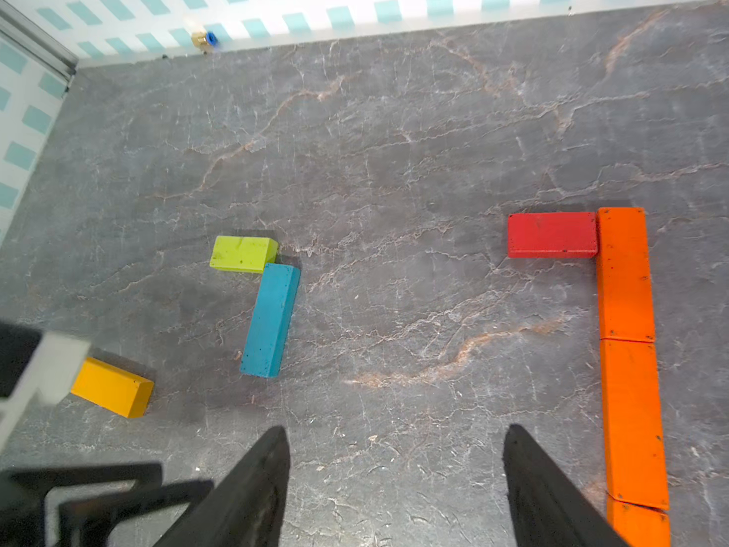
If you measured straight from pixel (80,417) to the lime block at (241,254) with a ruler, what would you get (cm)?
22.2

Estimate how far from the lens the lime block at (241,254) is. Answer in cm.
32.5

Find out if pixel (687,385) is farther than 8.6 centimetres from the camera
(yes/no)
yes

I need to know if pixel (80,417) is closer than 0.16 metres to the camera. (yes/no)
no

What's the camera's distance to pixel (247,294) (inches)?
13.0

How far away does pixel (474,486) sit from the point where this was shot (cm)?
22.9

